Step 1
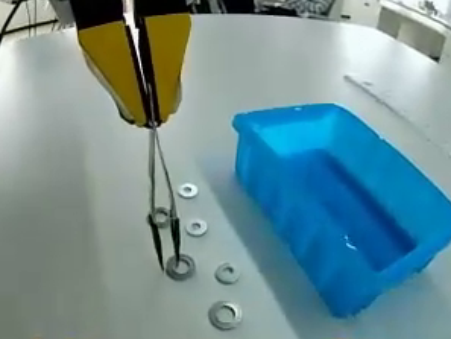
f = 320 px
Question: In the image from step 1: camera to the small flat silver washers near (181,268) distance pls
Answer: About 0.198 m.

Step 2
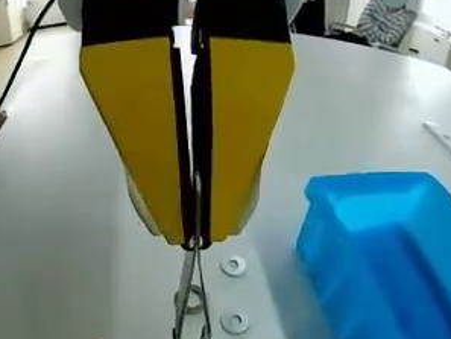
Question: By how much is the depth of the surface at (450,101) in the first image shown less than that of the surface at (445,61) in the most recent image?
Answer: 1.874 m.

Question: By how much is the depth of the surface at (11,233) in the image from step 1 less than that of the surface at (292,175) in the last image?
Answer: 0.078 m.

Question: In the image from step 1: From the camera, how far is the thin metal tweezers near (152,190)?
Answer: About 0.243 m.

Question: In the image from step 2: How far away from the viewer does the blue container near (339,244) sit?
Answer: About 0.155 m.

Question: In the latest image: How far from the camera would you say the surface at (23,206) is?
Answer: About 0.210 m.

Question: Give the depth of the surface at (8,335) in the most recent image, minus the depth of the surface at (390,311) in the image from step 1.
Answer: -0.055 m.

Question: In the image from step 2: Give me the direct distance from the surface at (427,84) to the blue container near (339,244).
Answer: About 0.688 m.

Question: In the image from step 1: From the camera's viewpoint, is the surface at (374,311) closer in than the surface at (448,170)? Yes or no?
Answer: Yes.

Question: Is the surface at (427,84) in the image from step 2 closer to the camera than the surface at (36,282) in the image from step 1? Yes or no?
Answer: No.

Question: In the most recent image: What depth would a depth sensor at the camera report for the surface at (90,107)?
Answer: About 0.343 m.

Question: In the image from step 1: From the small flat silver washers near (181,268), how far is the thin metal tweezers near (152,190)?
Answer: About 0.071 m.

